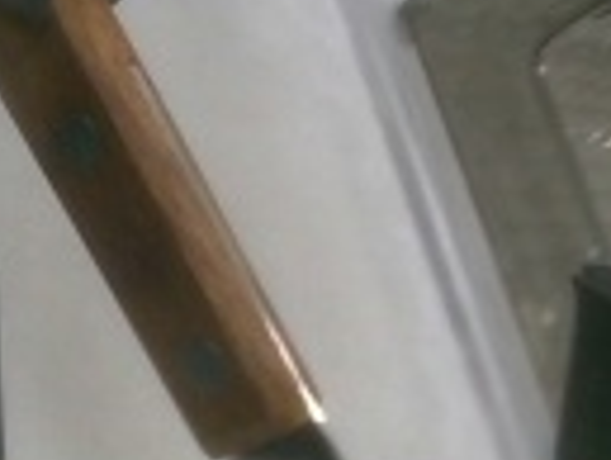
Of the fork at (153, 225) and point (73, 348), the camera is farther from point (73, 348).
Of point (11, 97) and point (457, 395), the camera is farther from point (457, 395).
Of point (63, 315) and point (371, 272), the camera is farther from point (371, 272).
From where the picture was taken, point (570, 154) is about 257 millimetres away.
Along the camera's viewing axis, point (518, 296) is 268 millimetres out.
